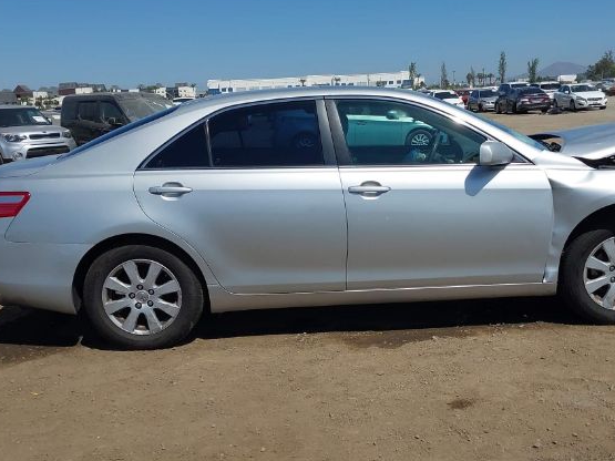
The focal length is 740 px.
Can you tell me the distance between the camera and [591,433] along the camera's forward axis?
3536 millimetres

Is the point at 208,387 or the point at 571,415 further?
the point at 208,387

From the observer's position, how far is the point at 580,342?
182 inches

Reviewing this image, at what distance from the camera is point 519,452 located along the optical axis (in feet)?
11.3

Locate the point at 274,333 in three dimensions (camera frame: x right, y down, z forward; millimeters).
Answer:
(-234, 731, 5286)

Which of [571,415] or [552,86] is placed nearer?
[571,415]

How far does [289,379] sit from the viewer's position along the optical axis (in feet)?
14.6

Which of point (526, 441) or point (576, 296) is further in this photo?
point (576, 296)

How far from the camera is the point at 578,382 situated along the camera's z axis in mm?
4078

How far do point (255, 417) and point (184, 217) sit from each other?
1475 millimetres

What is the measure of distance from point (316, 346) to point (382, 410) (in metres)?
1.07

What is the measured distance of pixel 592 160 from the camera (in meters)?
4.99

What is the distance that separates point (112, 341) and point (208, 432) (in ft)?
4.74

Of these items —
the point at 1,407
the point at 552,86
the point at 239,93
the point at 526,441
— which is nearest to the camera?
the point at 526,441

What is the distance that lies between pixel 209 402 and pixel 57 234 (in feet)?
5.35

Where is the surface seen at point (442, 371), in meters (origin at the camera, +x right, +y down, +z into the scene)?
(0.81, 0.85, 4.37)

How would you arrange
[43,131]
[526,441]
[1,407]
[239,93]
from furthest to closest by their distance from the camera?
[43,131]
[239,93]
[1,407]
[526,441]

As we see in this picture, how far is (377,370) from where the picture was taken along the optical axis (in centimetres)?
446

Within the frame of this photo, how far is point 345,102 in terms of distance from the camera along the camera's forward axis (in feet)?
16.4

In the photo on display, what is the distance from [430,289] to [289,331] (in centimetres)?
107

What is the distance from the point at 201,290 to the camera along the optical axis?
4.95 m

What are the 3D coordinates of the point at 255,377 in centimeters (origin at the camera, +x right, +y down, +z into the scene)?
(-31, 89, 452)

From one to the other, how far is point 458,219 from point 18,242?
115 inches
